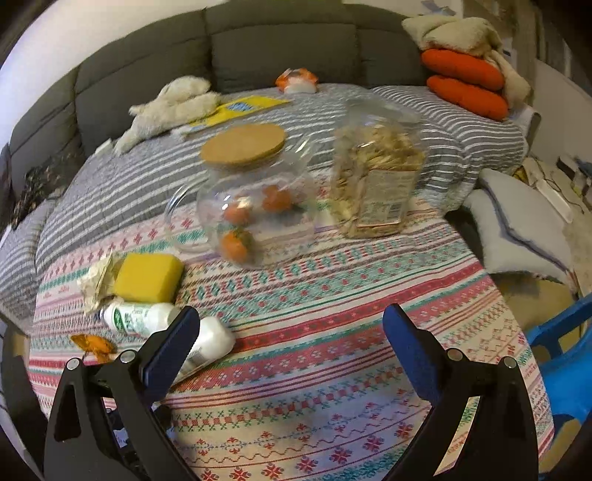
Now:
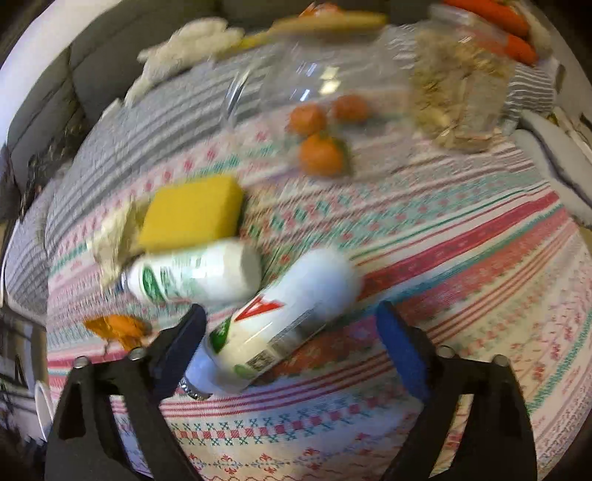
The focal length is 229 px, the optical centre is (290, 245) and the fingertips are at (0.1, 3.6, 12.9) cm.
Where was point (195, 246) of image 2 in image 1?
[146, 302]
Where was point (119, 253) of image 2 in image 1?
[99, 293]
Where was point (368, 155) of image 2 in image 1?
[273, 245]
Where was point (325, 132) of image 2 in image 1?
[240, 228]
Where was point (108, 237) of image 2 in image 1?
[92, 280]
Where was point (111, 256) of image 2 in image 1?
[94, 294]
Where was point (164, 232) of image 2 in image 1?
[129, 288]
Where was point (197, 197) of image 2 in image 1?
[150, 267]
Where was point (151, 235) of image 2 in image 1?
[121, 287]
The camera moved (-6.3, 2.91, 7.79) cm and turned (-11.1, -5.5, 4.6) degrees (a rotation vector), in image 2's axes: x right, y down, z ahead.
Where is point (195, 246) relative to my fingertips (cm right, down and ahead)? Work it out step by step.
Match in image 1: (146, 302)
Lens distortion: too large to triangulate
Depth by eye ≈ 14.5 cm
Right of the camera ≈ -6.4 cm
Down from the camera ≈ 0.1 cm
Offset = (right, down, depth) - fingertips = (-6.4, 0.1, 14.5) - (0.1, 3.6, 12.9) = (-6.5, -3.5, 1.6) cm
Between the fingers? no
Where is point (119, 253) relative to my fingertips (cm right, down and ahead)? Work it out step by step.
Match in image 1: (99, 293)
Lens distortion: too large to triangulate
Depth by eye ≈ 17.0 cm
Right of the camera ≈ -16.1 cm
Down from the camera ≈ 0.8 cm
Offset = (right, down, depth) - fingertips = (-16.1, 0.8, 17.0) - (0.1, 3.6, 12.9) = (-16.2, -2.8, 4.1) cm
Between the fingers? no
